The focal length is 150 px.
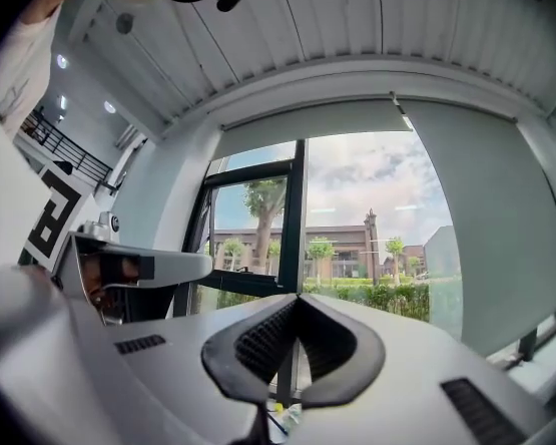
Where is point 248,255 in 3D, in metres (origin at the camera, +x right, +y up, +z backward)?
(-0.202, -0.224, -1.032)

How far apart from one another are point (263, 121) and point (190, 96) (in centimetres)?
111.4

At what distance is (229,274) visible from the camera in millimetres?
927

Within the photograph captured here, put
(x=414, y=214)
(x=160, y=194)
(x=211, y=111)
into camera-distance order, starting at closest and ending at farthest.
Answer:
(x=414, y=214) → (x=160, y=194) → (x=211, y=111)

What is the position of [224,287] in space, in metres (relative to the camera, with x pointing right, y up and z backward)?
(-0.347, -0.412, -0.920)

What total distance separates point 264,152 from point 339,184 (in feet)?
2.363

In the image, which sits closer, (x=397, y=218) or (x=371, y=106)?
(x=397, y=218)

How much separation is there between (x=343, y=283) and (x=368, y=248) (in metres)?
0.227

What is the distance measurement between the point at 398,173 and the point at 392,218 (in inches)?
11.63

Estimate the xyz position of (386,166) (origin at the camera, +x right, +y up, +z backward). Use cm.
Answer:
(65.3, 34.6, -75.4)

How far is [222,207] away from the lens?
50.94 inches

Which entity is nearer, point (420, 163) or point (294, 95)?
point (420, 163)

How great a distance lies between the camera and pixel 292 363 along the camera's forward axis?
587mm

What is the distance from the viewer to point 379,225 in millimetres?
699

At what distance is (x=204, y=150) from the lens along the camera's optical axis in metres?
1.359

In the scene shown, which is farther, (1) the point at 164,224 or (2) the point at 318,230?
(1) the point at 164,224

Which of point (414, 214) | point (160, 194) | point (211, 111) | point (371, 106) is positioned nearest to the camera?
point (414, 214)

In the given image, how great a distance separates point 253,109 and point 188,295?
1.793 m

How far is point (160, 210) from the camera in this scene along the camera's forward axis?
1026mm

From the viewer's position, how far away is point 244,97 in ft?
4.032

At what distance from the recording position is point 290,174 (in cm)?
99.4

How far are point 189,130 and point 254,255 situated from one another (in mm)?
1527

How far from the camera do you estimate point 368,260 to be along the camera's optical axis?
68.3 centimetres
